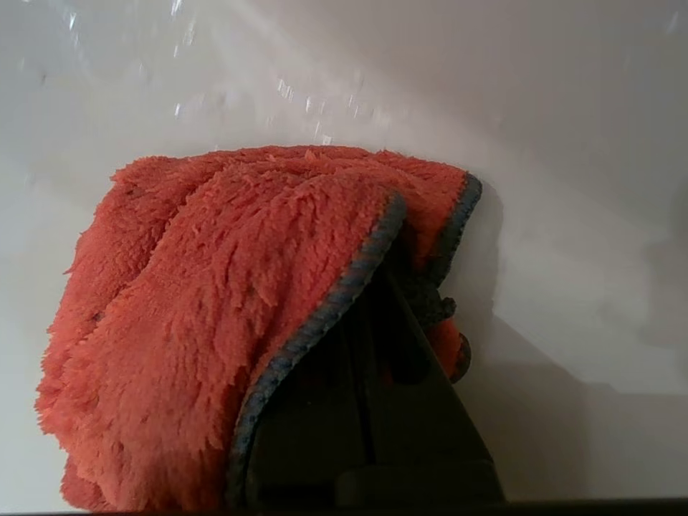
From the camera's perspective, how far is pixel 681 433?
108 mm

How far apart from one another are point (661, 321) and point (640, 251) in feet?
0.05

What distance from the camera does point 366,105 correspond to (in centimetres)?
12.6

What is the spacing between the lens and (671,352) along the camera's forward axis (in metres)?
0.11

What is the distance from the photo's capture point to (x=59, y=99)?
12.8cm

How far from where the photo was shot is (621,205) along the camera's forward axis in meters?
0.11

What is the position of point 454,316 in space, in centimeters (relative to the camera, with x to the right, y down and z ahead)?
(2.8, 1.5, 12.0)

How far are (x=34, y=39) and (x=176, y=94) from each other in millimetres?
46

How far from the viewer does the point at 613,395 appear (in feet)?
0.36

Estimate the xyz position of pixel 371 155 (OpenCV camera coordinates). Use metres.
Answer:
(0.007, -0.028, 0.128)

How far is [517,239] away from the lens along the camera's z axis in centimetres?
11.6

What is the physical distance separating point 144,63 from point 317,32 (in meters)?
0.05

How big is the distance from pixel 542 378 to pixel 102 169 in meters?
0.13

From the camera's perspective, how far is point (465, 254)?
0.395 ft

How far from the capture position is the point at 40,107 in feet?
0.42

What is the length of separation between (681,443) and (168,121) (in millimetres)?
151

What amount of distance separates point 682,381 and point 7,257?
177mm

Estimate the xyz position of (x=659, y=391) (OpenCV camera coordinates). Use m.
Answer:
(0.070, 0.030, 0.109)
